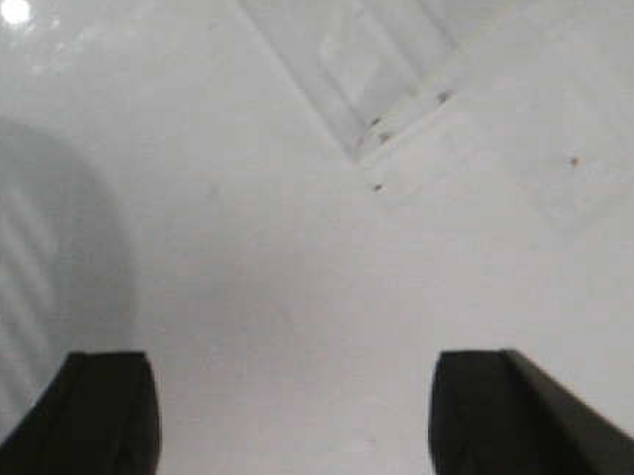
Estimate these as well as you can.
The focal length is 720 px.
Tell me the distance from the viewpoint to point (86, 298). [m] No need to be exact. 0.29
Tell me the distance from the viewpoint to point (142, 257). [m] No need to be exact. 0.30
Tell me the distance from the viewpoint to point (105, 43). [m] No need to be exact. 0.32
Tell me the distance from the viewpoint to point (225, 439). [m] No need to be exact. 0.29
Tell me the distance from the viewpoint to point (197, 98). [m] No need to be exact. 0.32
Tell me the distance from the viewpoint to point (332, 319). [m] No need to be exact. 0.30
